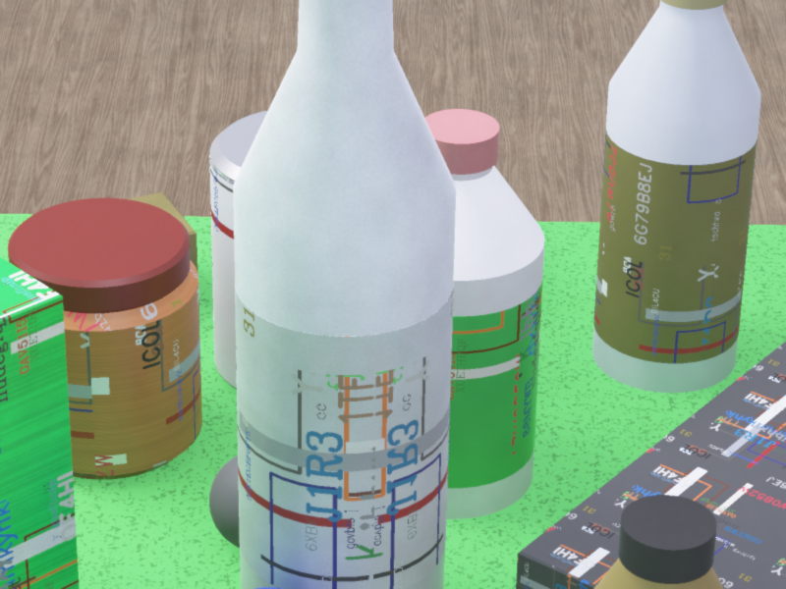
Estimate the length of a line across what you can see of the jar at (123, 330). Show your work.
True size ≈ 11.4 cm
Opposite edges: (84, 199), (163, 464)
Size in pixels = √((163 - 84)² + (464 - 199)²) = 277 px
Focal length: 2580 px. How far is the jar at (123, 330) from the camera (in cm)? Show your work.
Distance = focal length × true size / size in pixels = 2580 × 11.4 / 277 = 106.2 cm
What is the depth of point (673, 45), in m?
1.05
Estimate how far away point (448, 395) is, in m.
0.91
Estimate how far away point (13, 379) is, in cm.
85.8
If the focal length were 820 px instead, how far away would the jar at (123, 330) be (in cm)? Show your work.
Distance = focal length × true size / size in pixels = 820 × 11.4 / 277 = 33.7 cm
